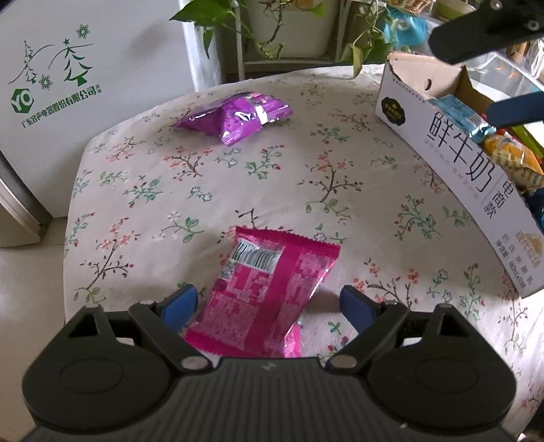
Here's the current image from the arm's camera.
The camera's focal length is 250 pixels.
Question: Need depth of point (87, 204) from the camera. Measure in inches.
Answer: around 8 in

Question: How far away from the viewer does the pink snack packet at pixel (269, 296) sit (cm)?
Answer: around 14 cm

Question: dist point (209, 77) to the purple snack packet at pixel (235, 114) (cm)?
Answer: around 26 cm

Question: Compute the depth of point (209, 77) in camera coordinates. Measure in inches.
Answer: around 16 in

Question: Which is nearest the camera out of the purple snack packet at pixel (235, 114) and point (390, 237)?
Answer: point (390, 237)

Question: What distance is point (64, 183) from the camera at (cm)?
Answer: around 43 cm

